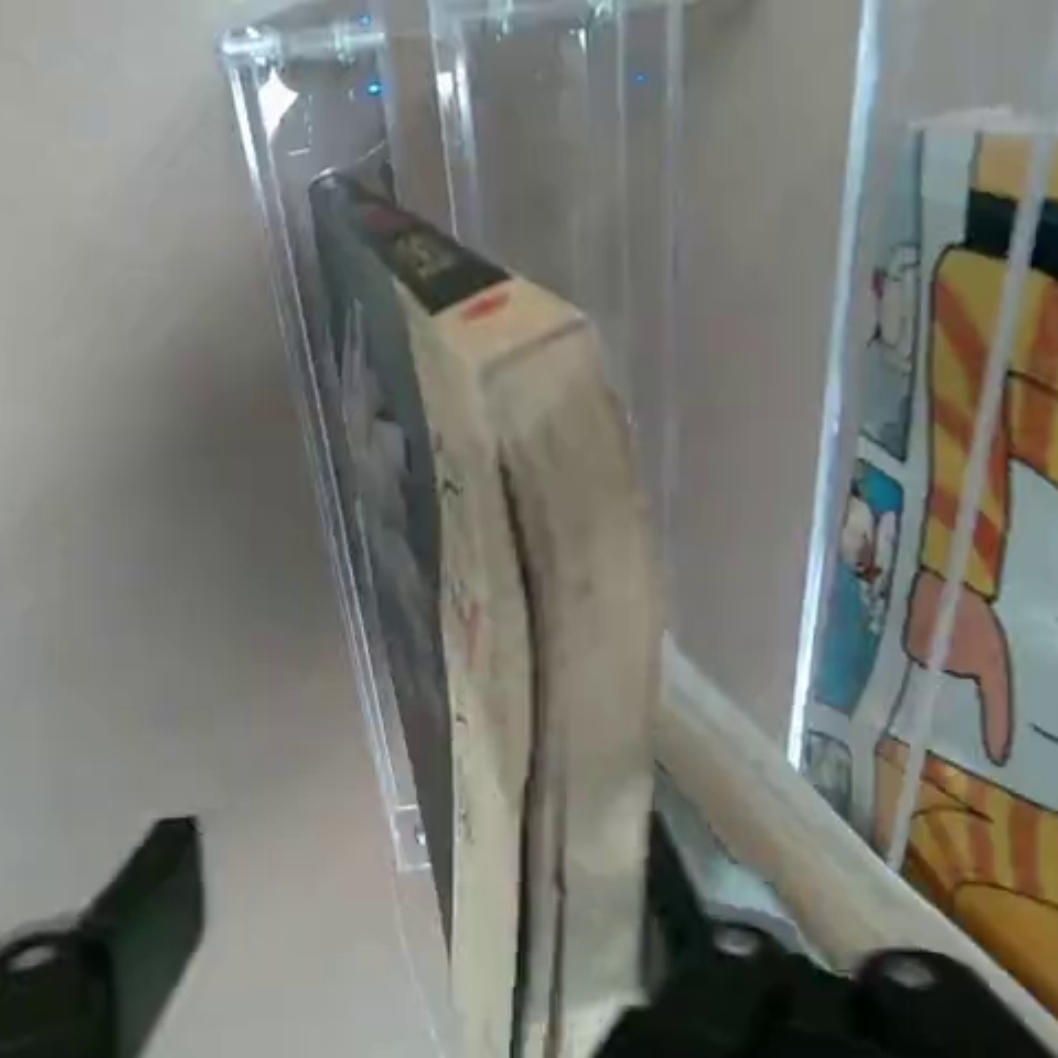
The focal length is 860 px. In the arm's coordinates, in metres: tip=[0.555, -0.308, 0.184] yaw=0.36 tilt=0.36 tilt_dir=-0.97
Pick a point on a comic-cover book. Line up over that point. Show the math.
Comic-cover book: at (1041, 803)
Spot straight below the gripper: (411, 738)
Gap right in the image ≈ 0.086 m
Gap up in the image ≈ 0.033 m, after correcting for the viewing angle (in raw pixels, the point is below the landing spot)
Image right, in the arm's axes = (cos(yaw), sin(yaw)) = (cos(0.36), sin(0.36)) = (0.936, 0.352)
Image up, in the arm's axes = (-sin(yaw), cos(yaw)) = (-0.352, 0.936)
Move = gap right × image right + gap up × image up = 0.086 × (0.936, 0.352) + 0.033 × (-0.352, 0.936) = (0.069, 0.061) m
Target = tip + move = (0.555, -0.308) + (0.069, 0.061) = (0.624, -0.247) m
Length of the move = √(0.069² + 0.061²) = 0.092 m
Already lined up (within 0.02 m)? 0.092 ≥ 0.02, so no
